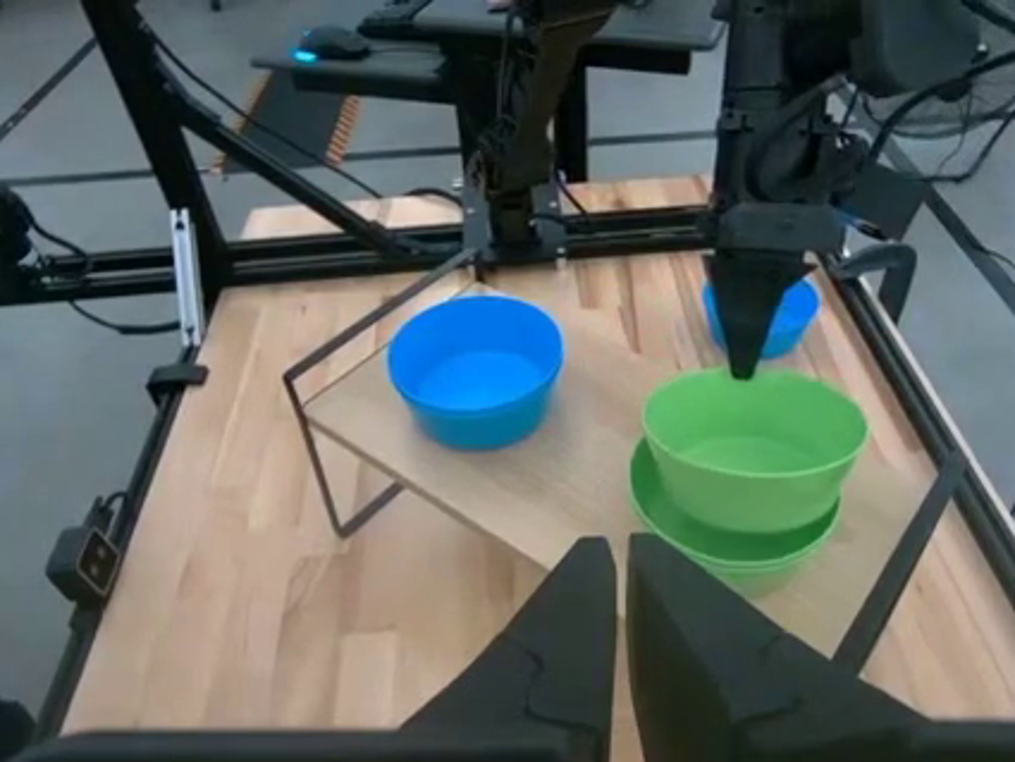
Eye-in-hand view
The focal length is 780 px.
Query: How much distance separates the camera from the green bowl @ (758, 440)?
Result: 47.5 cm.
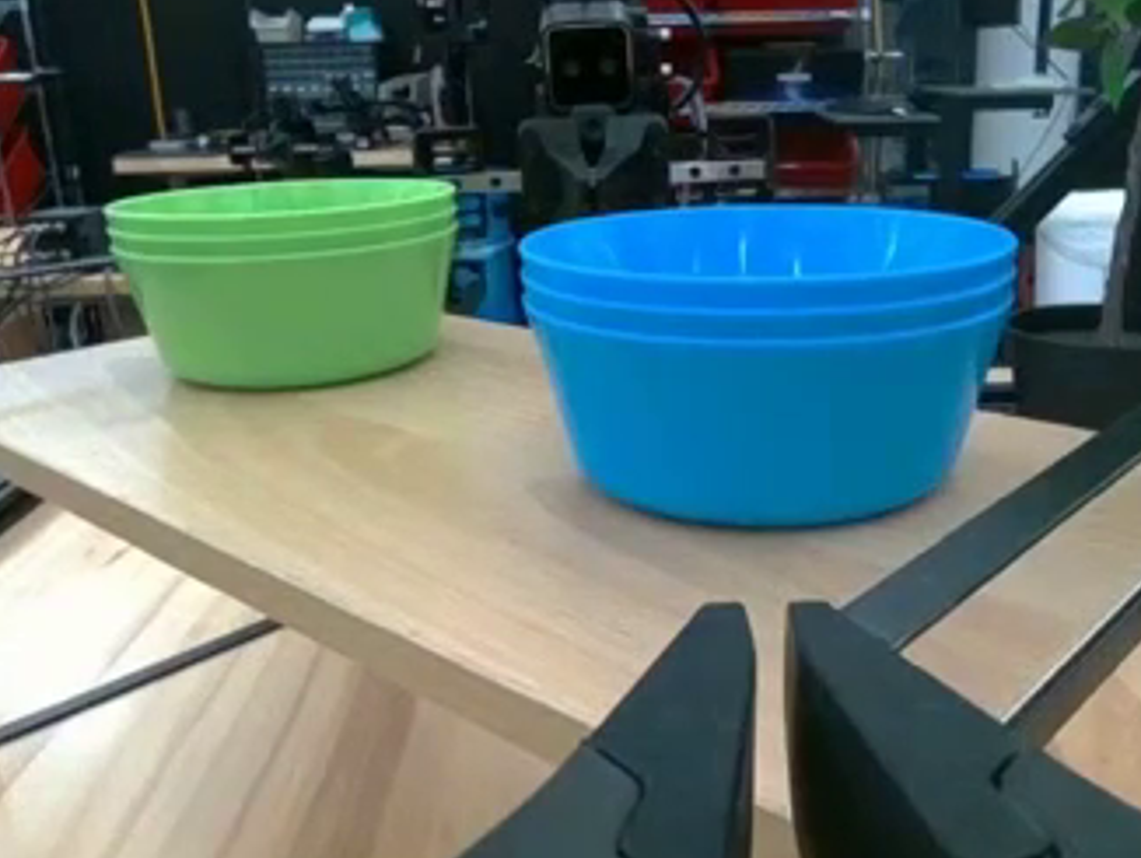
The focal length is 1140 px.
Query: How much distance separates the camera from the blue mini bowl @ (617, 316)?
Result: 23.3 cm.
